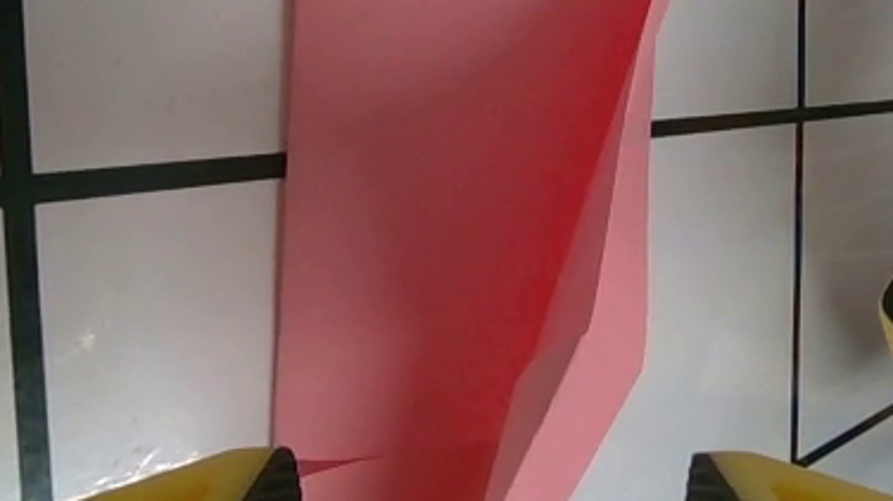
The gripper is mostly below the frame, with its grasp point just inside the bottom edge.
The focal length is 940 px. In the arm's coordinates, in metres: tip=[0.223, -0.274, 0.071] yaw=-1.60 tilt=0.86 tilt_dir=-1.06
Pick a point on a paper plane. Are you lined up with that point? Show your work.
Paper plane: pixel (461, 169)
Where the gripper would land if lowered straight down: (192, 364)
Offset right in the picture ≈ 0.050 m
Offset up in the picture ≈ 0.025 m
Picture right, in the arm's axes = (cos(yaw), sin(yaw)) = (cos(-1.60), sin(-1.60)) = (-0.029, -1.000)
Picture up, in the arm's axes = (-sin(yaw), cos(yaw)) = (1.000, -0.029)
Move = offset right * picture right + offset up * picture up = 0.050 * (-0.029, -1.000) + 0.025 * (1.000, -0.029) = (0.024, -0.051) m
Goal = tip + move = (0.223, -0.274) + (0.024, -0.051) = (0.247, -0.325) m
Distance to move = sqrt(0.024^2 + (-0.051)^2) = 0.056 m
Lined up (within 0.02 m)? 0.056 >= 0.02, so no
